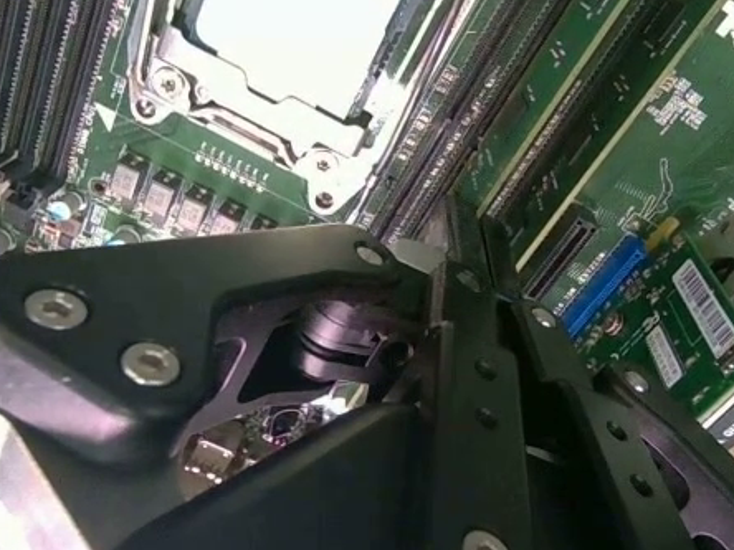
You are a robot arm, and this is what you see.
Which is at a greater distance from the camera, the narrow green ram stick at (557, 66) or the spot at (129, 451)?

narrow green ram stick at (557, 66)

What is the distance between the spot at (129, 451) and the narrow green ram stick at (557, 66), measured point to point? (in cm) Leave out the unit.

13.3

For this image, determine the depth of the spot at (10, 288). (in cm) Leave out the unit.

7.5

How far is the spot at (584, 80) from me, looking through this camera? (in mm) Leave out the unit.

167

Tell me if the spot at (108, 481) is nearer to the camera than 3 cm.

nope

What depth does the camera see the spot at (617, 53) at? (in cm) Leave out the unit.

15.9

